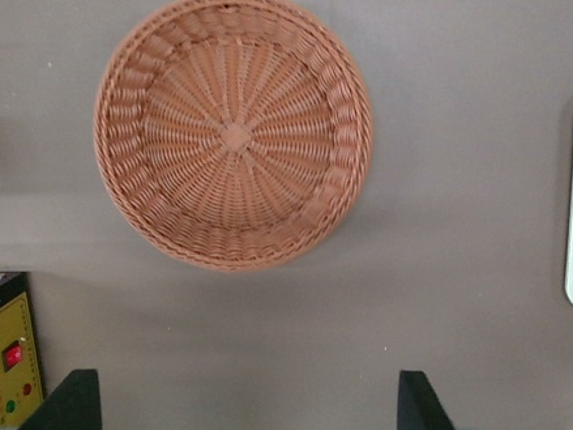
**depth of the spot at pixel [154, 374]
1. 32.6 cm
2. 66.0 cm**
2

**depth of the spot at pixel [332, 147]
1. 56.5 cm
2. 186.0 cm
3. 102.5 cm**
1

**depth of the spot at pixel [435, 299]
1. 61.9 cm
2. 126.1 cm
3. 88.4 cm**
1

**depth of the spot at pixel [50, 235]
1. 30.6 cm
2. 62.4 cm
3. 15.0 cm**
2

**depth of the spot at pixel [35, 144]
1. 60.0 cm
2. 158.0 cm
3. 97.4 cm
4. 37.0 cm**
1

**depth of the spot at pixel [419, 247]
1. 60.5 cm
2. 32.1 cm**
1

